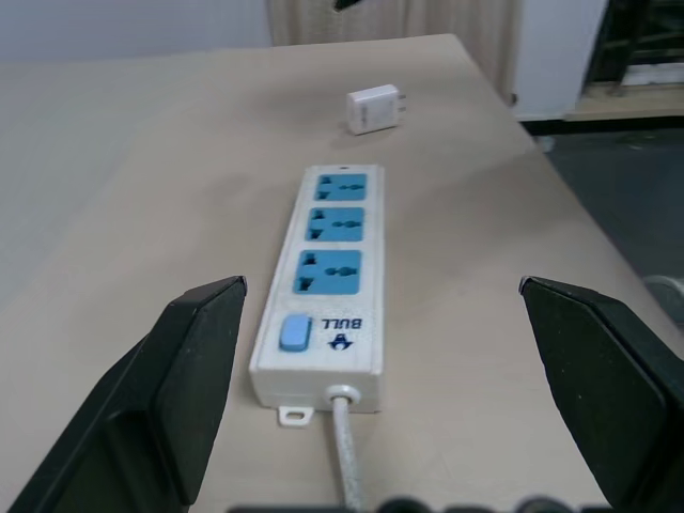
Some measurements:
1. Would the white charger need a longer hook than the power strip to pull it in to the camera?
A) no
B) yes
B
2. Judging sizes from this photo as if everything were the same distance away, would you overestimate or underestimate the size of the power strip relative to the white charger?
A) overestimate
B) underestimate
A
